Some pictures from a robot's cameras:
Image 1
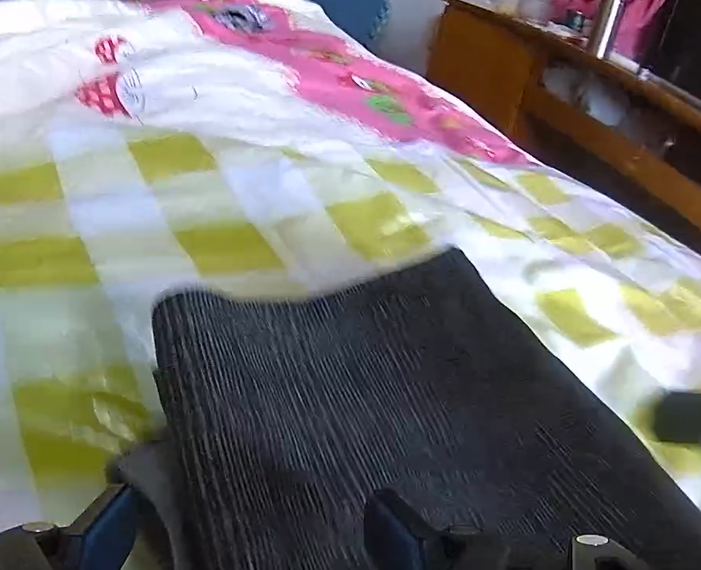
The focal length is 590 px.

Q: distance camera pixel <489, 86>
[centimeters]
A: 140.8 cm
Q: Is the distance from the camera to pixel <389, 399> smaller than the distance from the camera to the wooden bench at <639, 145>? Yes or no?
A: yes
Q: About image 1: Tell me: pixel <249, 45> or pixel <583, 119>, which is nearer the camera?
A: pixel <249, 45>
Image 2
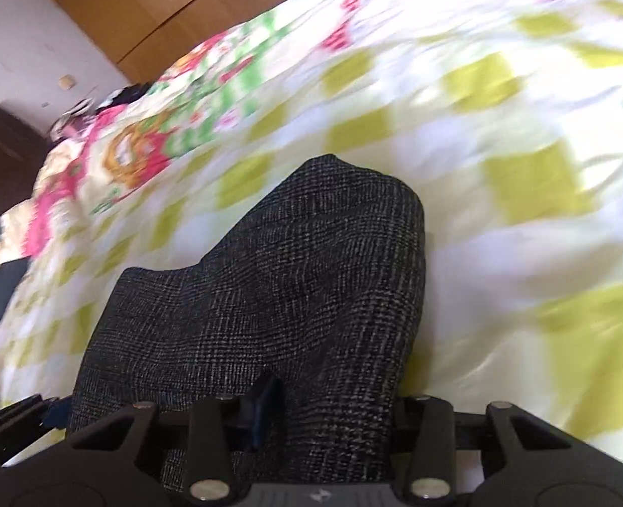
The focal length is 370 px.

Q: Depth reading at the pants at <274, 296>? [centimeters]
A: 16.4 cm
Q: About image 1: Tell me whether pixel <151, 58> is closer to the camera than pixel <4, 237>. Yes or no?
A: no
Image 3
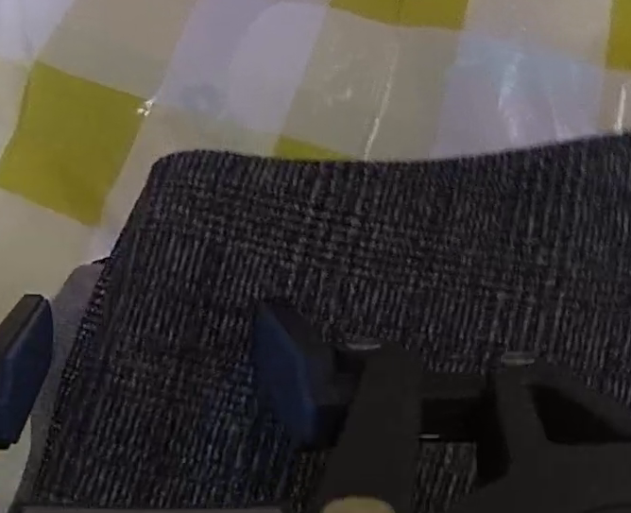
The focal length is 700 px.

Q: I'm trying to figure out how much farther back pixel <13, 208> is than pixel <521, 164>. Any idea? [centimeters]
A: 8.8 cm
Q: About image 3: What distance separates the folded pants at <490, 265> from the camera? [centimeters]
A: 15.9 cm
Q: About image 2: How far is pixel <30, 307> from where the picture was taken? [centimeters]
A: 53.5 cm
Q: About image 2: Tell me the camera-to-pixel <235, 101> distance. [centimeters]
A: 51.7 cm
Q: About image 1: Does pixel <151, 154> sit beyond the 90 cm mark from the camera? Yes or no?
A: no
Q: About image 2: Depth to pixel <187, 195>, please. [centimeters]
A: 39.0 cm
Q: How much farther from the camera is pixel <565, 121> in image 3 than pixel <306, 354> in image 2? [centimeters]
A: 9.1 cm
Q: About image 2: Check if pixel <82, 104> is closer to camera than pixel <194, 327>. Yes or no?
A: no
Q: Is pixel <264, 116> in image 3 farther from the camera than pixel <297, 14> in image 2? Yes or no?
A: no
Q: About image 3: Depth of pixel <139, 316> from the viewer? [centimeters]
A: 16.4 cm
